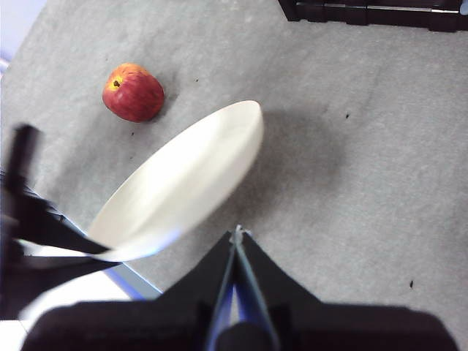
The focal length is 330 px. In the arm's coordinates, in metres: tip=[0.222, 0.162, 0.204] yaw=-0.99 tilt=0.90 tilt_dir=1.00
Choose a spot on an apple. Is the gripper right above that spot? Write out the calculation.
Apple: pixel (132, 93)
Going straight down, the gripper lands at: (335, 286)
Gap right in the image ≈ -0.214 m
Gap up in the image ≈ 0.232 m
Image right, in the arm's axes = (cos(yaw), sin(yaw)) = (cos(-0.99), sin(-0.99)) = (0.549, -0.836)
Image up, in the arm's axes = (-sin(yaw), cos(yaw)) = (0.836, 0.549)
Move = gap right × image right + gap up × image up = -0.214 × (0.549, -0.836) + 0.232 × (0.836, 0.549) = (0.076, 0.306) m
Target = tip + move = (0.222, 0.162) + (0.076, 0.306) = (0.298, 0.468) m
Length of the move = √(0.076² + 0.306²) = 0.315 m
Lined up (within 0.02 m)? 0.315 ≥ 0.02, so no
